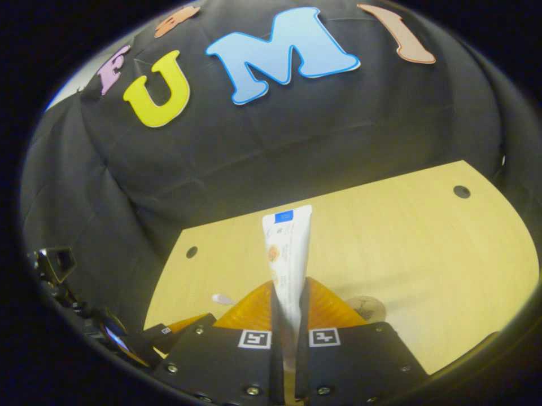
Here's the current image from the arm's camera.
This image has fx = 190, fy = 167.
Is point (237, 168) or point (444, 184) the nearer one? Format: JSON
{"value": "point (444, 184)"}

Check which of point (187, 114) and point (301, 76) is farther from the camera. Format: JSON
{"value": "point (187, 114)"}

Any idea how far point (301, 76) is from point (187, 114) in millimetres? Format: JSON
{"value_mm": 371}

